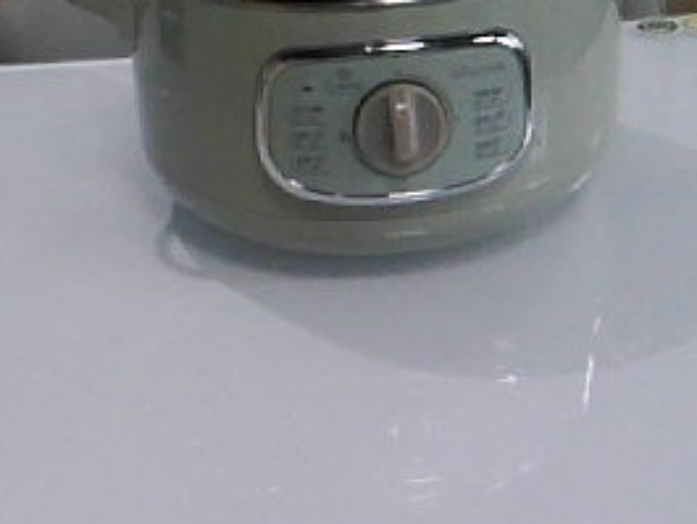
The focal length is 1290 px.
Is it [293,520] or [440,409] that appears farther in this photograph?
[440,409]

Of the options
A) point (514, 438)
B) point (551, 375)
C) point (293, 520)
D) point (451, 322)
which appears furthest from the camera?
point (451, 322)

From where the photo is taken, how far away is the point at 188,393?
0.54m

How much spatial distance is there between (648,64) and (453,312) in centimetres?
29.5

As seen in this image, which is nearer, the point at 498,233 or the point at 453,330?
the point at 453,330

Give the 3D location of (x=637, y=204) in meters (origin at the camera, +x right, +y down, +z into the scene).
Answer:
(0.145, -0.029, 0.663)

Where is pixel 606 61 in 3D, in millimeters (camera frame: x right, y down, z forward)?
(120, -93, 617)

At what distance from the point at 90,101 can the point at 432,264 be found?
0.29 m

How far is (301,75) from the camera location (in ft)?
1.80

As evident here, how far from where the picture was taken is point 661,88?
0.78 m

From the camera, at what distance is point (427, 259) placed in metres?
0.63

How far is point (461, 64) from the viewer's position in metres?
0.55

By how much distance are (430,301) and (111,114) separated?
28.6 cm

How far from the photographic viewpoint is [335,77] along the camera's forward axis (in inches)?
21.52

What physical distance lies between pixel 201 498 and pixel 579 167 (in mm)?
251

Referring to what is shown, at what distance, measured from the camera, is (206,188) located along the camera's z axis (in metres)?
0.61

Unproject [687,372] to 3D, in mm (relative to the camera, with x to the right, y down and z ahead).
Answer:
(140, 46, 541)

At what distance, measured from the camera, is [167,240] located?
0.66m

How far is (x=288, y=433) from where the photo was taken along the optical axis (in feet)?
1.69

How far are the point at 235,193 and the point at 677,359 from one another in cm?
20.8

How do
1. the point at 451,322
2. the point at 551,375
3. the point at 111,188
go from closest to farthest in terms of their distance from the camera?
the point at 551,375 < the point at 451,322 < the point at 111,188

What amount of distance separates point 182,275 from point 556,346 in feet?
0.61

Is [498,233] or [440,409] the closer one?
[440,409]
